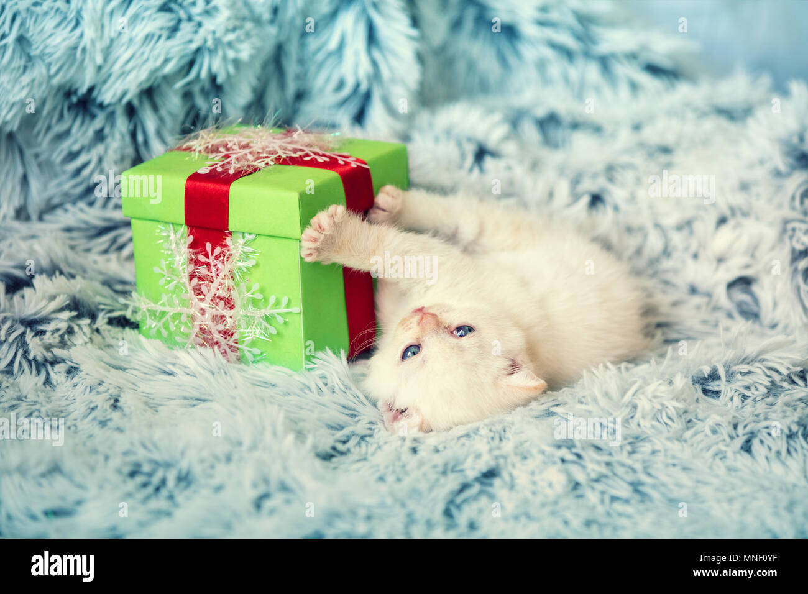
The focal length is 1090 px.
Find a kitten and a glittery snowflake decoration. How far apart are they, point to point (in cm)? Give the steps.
Kitten: at (477, 305), depth ≈ 57.5 cm
Glittery snowflake decoration: at (263, 147), depth ≈ 60.3 cm
Difference across the image ≈ 14.5 cm
Depth difference = 60.3 − 57.5 = 2.8 cm
Distance = √(difference across the image² + depth difference²) = √(14.5² + 2.8²) = 14.8 cm
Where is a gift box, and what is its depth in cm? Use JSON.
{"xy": [253, 242], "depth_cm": 57.1}
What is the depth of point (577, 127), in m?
0.762
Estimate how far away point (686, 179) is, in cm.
69.7
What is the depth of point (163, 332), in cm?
60.7
